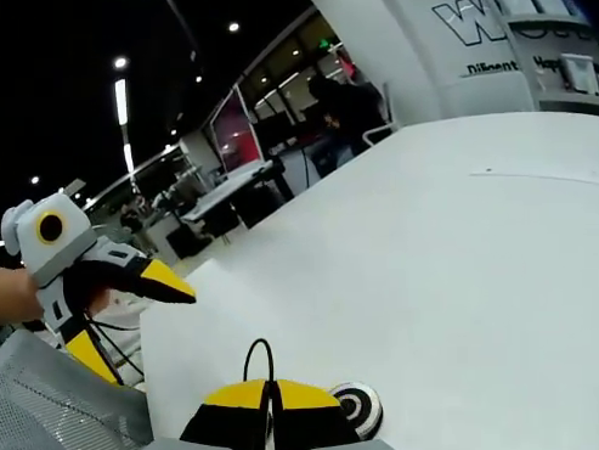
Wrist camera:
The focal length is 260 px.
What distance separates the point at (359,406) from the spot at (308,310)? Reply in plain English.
The segment joining the point at (359,406) and the spot at (308,310) has a length of 14.2 centimeters.
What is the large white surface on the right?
It is a white tabletop.
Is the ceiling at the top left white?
No, the ceiling there is black.
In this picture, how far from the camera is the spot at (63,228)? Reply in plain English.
The depth of the spot at (63,228) is 15.1 centimeters.
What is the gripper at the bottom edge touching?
It appears to be touching a thin black loop, like a cable, between its jaws.
